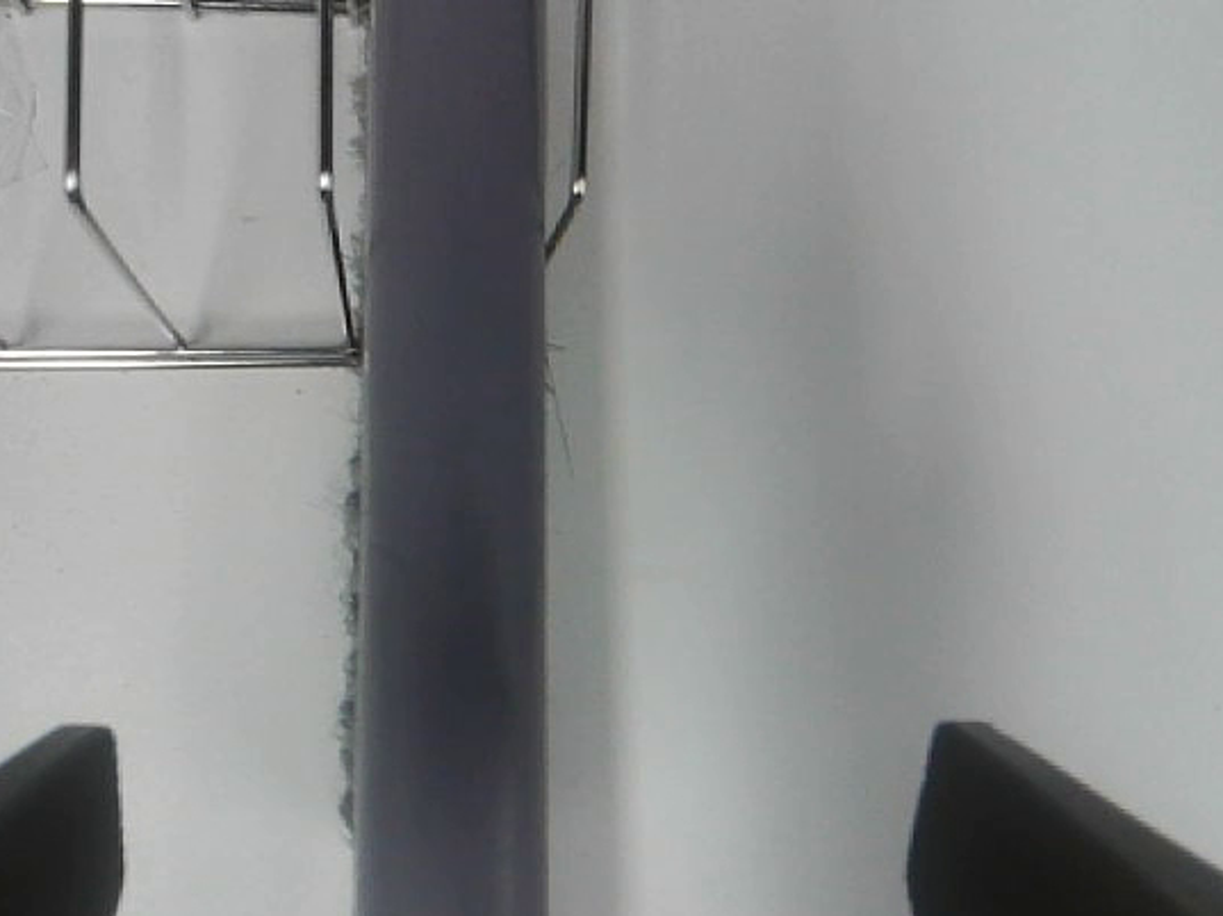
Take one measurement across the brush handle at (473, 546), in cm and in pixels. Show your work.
True span: about 2.8 cm
Edges: (363, 547), (543, 546)
Span in the image = sqrt((543 - 363)^2 + (547 - 546)^2) = 180 px
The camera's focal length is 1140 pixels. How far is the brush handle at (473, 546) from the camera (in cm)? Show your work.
Distance = focal length * true span / span in the image = 1140 * 2.8 / 180 = 17.7 cm
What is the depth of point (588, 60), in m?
0.278
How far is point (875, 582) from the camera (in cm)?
29.0
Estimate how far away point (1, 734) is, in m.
0.264
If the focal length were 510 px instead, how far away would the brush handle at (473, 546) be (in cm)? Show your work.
Distance = focal length * true span / span in the image = 510 * 2.8 / 180 = 7.9 cm
